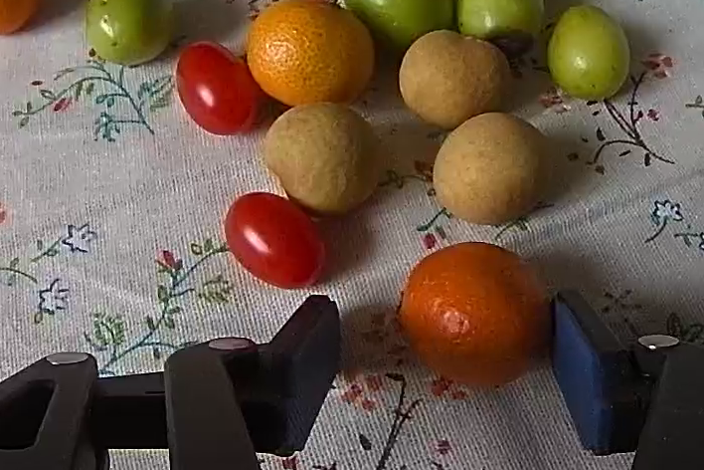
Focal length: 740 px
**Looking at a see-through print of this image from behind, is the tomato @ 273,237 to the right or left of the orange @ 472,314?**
right

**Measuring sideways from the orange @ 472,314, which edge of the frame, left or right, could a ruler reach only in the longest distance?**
left

